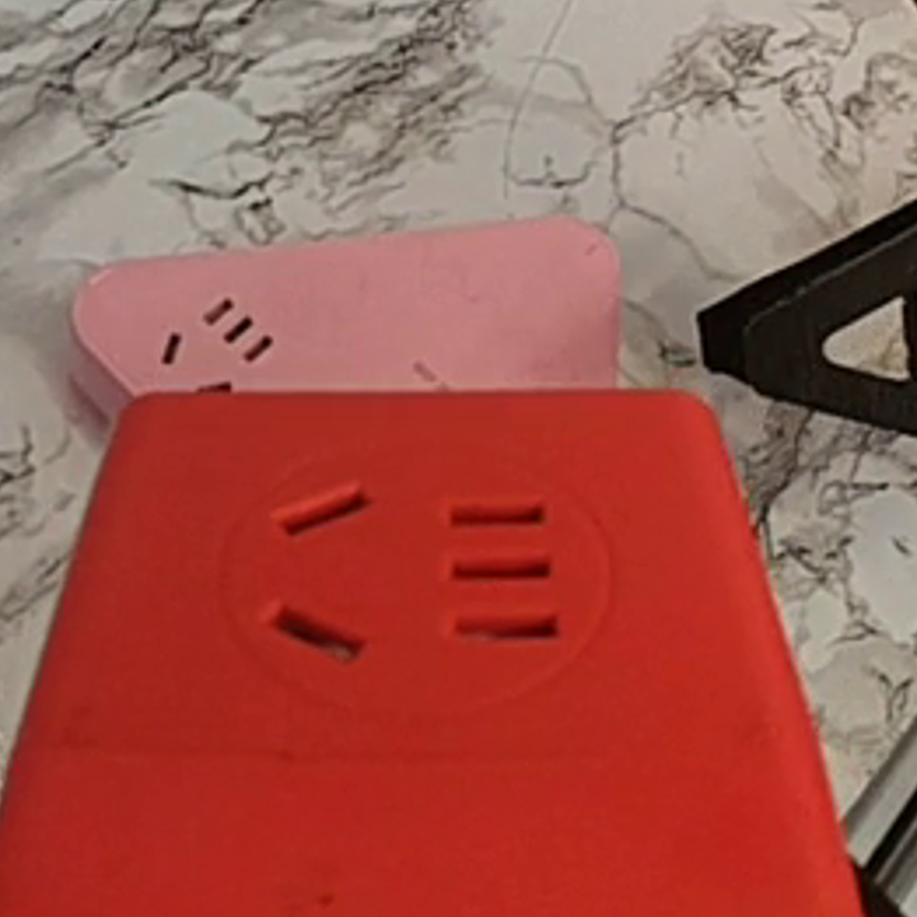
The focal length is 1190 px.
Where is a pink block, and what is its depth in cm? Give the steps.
Position in the image: (355, 348)
Edge pixels: (75, 331), (620, 300)
Span in pixels = √((620 - 75)² + (331 - 300)²) = 546 px
Actual span ≈ 13.1 cm
Distance = focal length × actual span / span in pixels = 1190 × 13.1 / 546 = 28.6 cm
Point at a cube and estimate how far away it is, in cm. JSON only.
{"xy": [439, 729], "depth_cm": 7.8}
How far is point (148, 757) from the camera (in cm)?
7.5
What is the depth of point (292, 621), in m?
0.088
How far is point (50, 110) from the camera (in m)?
0.329
